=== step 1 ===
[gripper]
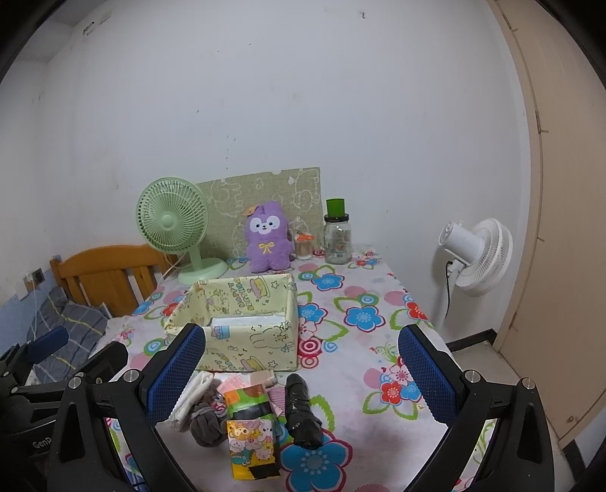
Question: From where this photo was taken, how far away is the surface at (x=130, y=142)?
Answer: About 24.7 inches

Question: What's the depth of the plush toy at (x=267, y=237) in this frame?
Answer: About 26.5 inches

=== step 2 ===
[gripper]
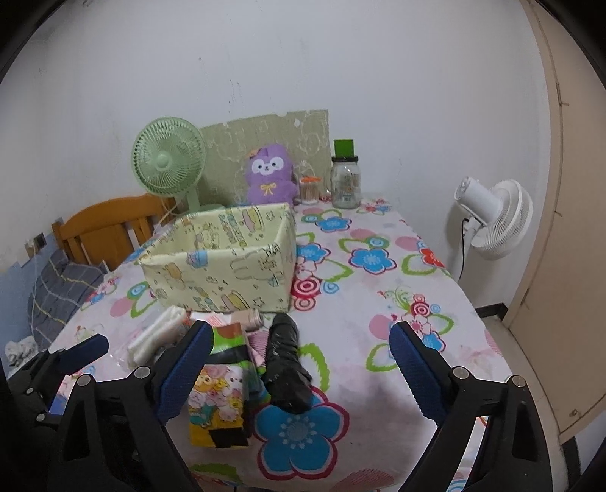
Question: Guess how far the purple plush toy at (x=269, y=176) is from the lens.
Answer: About 23.6 inches

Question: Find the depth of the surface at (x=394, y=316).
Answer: About 10.5 inches

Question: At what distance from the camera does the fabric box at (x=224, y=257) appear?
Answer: About 9.7 inches

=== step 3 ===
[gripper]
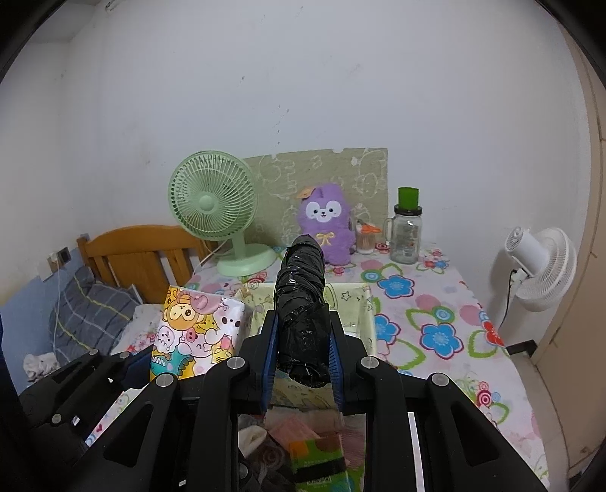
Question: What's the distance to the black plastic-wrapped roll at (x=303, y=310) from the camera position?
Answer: About 4.0 inches

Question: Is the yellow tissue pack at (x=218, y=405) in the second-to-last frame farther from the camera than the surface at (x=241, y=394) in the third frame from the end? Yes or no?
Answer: No

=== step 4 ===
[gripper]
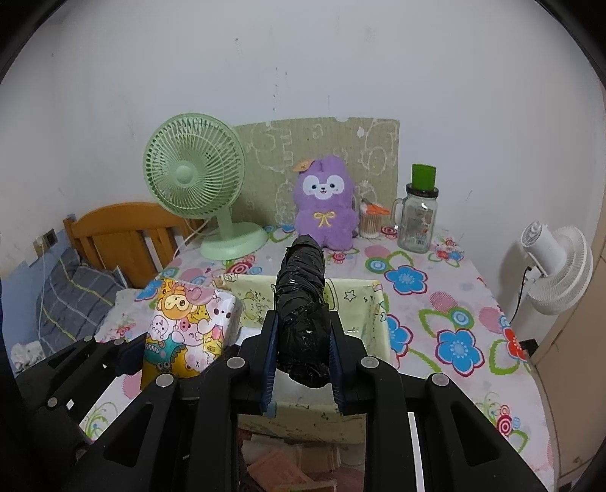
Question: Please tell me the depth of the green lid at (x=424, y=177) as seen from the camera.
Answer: About 15.5 inches

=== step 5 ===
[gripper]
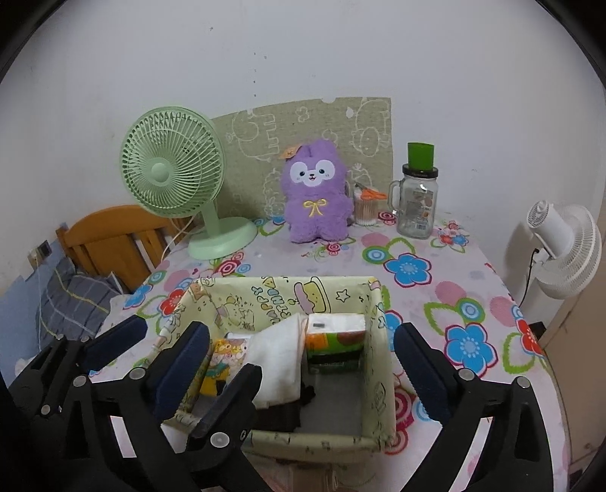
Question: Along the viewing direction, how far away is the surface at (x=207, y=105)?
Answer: About 17.6 inches

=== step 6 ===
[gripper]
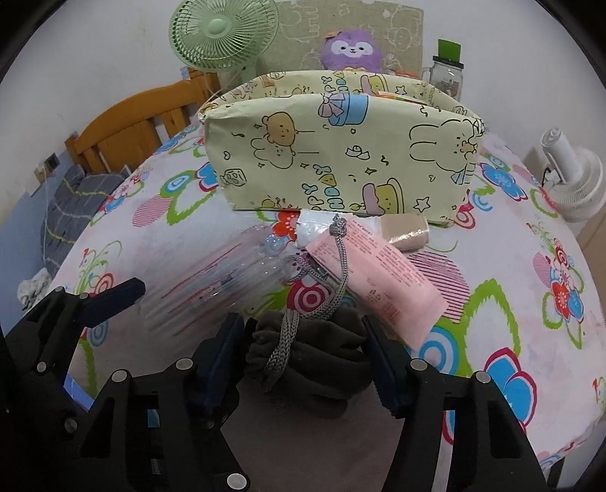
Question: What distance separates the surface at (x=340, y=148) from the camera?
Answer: About 5.3 inches

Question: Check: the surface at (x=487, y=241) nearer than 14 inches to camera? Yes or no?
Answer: Yes

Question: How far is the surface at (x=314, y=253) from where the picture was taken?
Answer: About 5.8 inches

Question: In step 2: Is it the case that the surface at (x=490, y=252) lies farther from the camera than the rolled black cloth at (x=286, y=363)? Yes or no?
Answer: Yes

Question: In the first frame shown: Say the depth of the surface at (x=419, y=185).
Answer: About 28.9 inches

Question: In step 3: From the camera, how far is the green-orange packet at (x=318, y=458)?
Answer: About 6.6 inches

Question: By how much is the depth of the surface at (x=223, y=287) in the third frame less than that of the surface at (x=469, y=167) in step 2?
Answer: 3.4 inches

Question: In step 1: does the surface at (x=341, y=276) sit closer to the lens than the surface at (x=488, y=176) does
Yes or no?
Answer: Yes

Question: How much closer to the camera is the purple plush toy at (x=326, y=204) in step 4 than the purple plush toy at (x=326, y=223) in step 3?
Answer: 3.7 inches

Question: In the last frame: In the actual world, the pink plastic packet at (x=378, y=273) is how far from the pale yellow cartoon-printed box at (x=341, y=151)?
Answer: About 3.1 inches

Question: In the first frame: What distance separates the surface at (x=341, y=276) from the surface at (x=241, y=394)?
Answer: About 16.6 inches

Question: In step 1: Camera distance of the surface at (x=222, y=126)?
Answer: About 25.4 inches

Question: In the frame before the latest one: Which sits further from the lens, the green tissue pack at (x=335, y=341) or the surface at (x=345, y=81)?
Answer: The surface at (x=345, y=81)

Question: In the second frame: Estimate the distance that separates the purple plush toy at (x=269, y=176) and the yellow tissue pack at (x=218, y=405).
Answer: About 22.2 inches

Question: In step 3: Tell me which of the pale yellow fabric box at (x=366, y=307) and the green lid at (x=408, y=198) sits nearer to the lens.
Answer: The pale yellow fabric box

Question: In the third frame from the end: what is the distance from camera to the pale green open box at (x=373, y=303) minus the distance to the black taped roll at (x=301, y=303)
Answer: About 4.8 inches

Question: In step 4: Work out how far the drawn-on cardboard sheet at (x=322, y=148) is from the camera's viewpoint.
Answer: About 20.6 inches

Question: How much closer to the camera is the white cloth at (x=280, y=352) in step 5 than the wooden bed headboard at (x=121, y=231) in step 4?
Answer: 20.7 inches

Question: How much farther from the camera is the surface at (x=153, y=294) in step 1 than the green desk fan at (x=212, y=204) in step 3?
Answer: 5.4 inches

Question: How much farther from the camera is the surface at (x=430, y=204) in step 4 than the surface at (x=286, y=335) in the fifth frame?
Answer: 8.4 inches

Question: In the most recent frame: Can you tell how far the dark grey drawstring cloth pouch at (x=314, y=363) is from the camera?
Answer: About 3.5 inches

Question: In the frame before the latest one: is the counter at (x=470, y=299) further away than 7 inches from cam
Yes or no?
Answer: Yes

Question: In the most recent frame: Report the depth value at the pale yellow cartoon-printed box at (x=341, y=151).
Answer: About 5.3 inches

